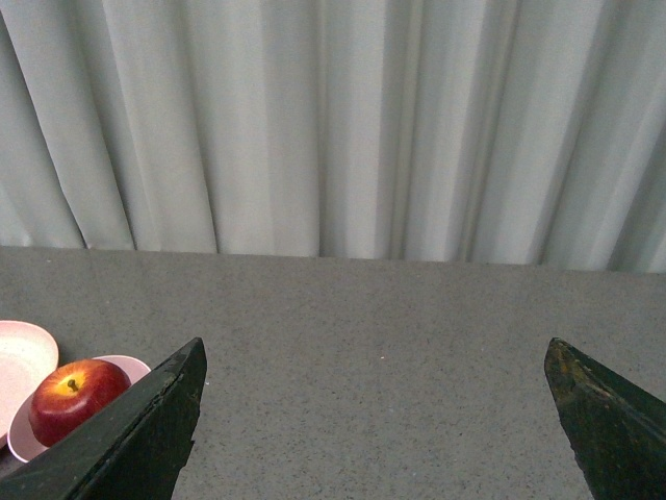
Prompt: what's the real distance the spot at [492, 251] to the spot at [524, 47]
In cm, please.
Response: 32 centimeters

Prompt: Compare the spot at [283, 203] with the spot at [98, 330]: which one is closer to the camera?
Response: the spot at [98, 330]

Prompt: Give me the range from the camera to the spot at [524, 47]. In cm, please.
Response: 57 centimeters

